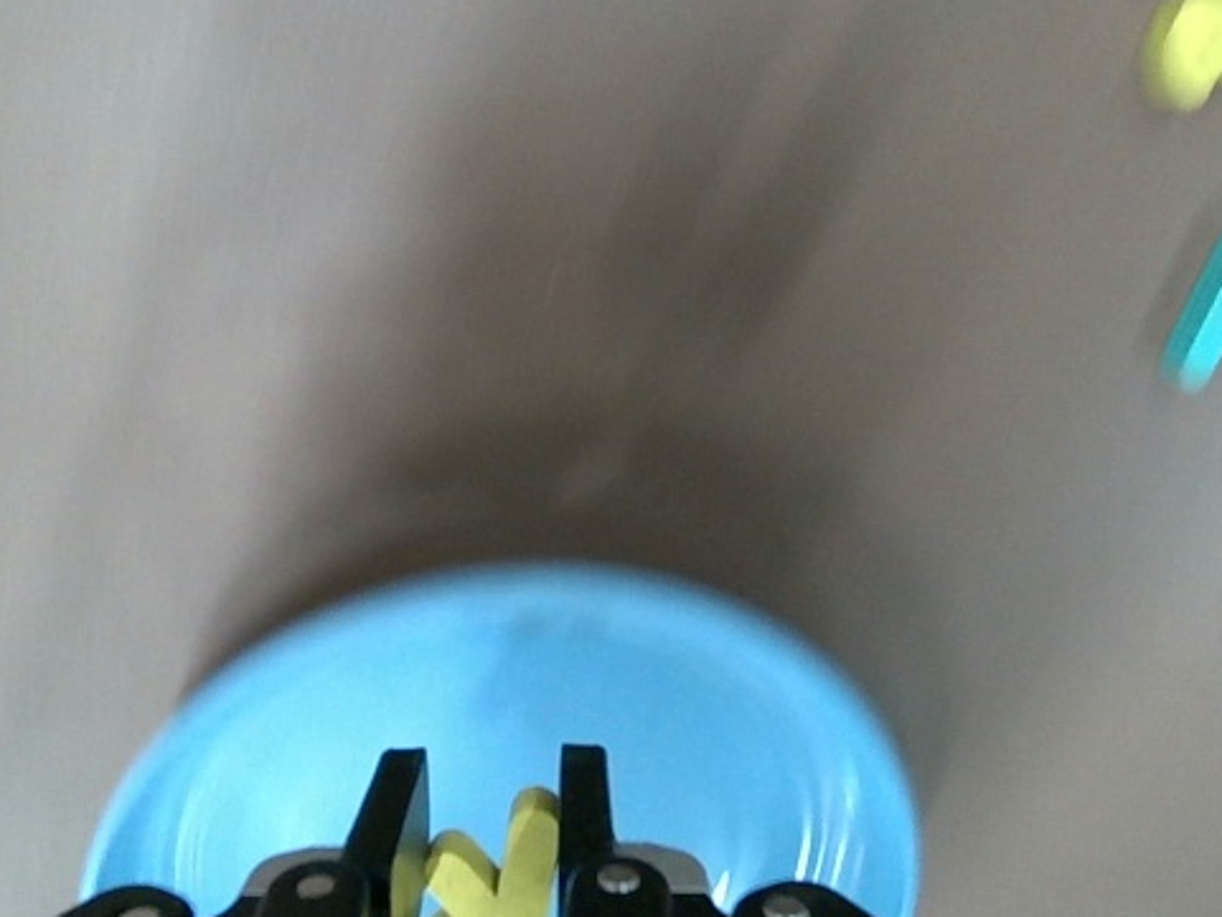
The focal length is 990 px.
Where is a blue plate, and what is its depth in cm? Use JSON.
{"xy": [755, 765], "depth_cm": 24.1}
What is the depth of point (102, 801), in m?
0.23
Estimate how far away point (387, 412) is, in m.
0.21
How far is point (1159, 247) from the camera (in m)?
0.22
